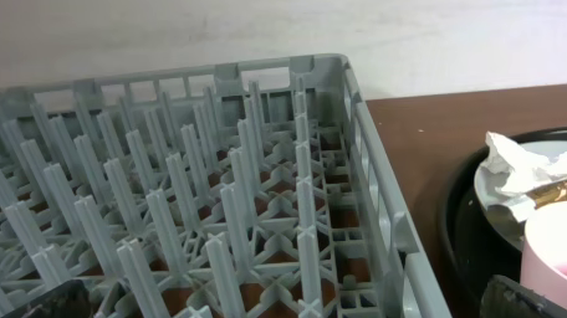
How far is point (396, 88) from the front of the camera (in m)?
0.606

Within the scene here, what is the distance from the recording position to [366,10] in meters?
0.551

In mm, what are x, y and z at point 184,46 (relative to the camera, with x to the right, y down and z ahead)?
(-144, -164, 591)

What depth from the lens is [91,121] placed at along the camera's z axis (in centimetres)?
53.1

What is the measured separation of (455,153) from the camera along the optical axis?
1.482 feet

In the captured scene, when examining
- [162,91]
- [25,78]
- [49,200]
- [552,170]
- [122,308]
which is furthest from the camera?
[25,78]

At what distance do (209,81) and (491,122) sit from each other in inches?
14.36

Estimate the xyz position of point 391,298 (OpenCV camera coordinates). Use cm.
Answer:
(6.8, 8.9, 25.5)

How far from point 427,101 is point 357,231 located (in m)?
0.321

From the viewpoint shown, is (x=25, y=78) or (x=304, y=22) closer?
(x=304, y=22)

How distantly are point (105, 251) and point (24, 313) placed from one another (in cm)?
26.1

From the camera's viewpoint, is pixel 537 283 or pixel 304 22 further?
pixel 304 22

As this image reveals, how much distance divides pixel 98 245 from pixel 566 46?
0.636 metres

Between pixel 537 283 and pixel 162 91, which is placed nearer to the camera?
pixel 537 283

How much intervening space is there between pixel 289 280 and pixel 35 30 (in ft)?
1.792

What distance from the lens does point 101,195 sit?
16.34 inches

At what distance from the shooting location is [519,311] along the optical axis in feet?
0.263

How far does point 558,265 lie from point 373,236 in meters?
0.116

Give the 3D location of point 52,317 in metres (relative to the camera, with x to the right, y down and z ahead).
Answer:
(-0.046, 0.032, 0.081)

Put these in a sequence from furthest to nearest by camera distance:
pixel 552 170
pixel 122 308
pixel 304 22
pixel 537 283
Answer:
pixel 304 22
pixel 552 170
pixel 122 308
pixel 537 283

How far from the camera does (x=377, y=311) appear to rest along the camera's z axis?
26.8 cm

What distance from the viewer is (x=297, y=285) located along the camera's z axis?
29.6cm

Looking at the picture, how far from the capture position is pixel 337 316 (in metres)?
0.270
